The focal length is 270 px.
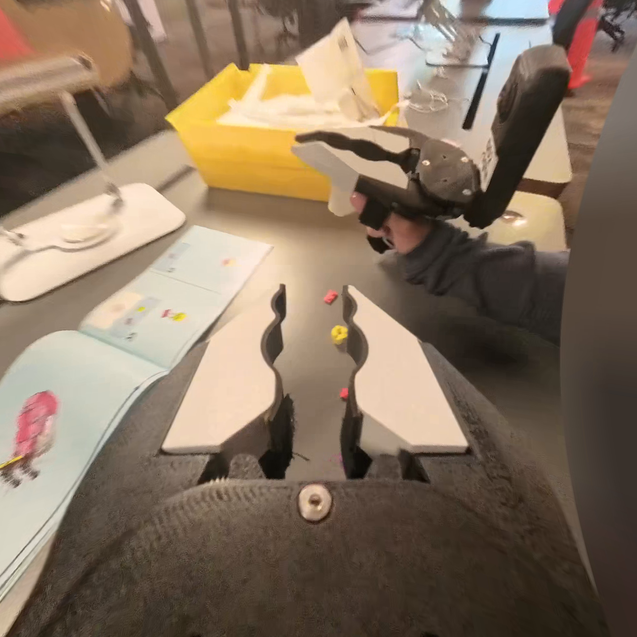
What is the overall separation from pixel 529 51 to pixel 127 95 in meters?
3.686

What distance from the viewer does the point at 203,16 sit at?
13.313 feet

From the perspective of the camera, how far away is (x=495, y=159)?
19.9 cm

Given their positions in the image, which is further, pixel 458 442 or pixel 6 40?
pixel 6 40

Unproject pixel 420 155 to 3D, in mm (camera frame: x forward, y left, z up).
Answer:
(233, -88, 140)

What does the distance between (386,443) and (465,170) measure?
255 mm

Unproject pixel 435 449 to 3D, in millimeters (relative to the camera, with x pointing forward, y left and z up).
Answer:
(63, -27, -30)

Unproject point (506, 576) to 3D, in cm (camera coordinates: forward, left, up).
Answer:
(4.2, -2.9, -3.9)

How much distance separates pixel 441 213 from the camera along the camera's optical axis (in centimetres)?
22.6

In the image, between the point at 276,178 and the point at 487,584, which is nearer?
the point at 487,584

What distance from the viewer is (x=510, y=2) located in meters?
1.241

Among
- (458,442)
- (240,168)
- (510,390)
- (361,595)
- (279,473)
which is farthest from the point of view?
(240,168)

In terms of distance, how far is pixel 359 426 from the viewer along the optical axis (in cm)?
7.2

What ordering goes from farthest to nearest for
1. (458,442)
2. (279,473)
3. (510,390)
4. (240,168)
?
(240,168) → (510,390) → (279,473) → (458,442)

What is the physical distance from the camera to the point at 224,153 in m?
0.381

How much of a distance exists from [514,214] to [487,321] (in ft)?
0.681

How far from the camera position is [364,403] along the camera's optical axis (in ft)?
0.241

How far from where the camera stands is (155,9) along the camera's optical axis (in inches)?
151.25

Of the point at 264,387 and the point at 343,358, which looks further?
the point at 343,358

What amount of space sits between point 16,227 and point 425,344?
1.906 feet

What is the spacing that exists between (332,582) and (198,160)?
48.8 cm

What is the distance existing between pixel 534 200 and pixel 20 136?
3.743m

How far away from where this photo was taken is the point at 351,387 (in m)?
0.082
